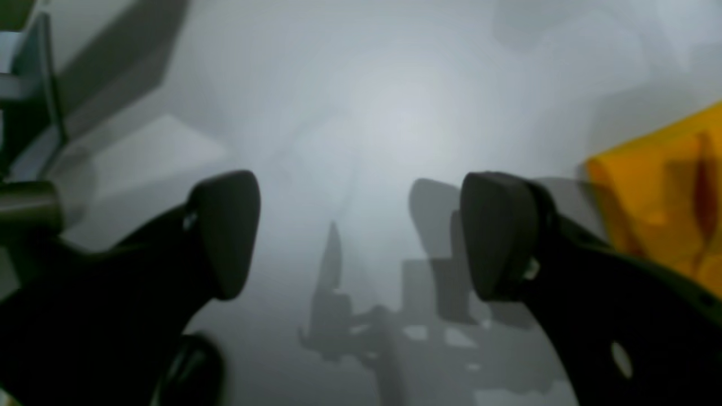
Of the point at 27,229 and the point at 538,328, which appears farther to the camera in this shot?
the point at 27,229

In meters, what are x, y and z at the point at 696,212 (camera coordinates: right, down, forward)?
(0.134, 0.002, 0.122)

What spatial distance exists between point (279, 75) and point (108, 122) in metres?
0.291

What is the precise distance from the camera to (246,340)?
29.7cm

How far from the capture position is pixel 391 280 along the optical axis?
21.0cm

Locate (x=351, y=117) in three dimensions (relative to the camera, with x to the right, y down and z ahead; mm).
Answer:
(-11, -60, 207)

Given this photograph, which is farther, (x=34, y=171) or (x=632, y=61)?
(x=34, y=171)

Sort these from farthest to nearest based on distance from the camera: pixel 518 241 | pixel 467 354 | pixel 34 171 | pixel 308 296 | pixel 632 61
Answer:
pixel 34 171 > pixel 308 296 > pixel 467 354 > pixel 632 61 > pixel 518 241

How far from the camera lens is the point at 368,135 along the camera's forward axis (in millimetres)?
203

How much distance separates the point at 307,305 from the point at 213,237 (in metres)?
0.191

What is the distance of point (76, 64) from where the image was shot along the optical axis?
0.400 meters

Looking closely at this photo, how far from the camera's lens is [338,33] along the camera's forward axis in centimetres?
20.3

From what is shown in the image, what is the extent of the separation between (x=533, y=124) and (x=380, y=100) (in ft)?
0.294

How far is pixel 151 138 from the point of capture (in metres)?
0.332

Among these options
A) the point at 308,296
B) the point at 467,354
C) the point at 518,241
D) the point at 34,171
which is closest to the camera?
the point at 518,241

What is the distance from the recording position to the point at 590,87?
0.468ft

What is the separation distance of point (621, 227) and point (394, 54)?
149mm

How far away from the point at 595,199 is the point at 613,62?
0.063m

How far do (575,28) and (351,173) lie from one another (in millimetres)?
144

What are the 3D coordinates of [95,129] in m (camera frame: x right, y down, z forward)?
(-0.352, -0.099, 0.393)

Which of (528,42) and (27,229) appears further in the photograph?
(27,229)

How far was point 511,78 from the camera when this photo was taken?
0.517ft

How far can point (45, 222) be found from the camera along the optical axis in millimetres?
445
